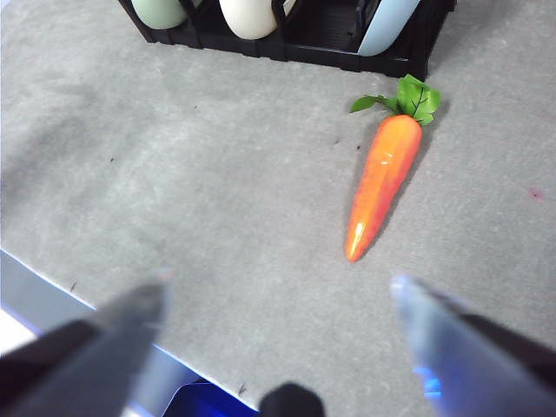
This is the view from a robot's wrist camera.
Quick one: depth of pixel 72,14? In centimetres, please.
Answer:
Roughly 66.7 centimetres.
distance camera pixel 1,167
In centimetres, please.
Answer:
Roughly 52.9 centimetres.
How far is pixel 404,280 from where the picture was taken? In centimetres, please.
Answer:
Roughly 32.6 centimetres.
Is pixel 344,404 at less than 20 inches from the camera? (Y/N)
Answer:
Y.
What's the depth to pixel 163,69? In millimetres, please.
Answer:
Roughly 538 millimetres.
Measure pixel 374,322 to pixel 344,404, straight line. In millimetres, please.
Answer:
Roughly 65 millimetres.
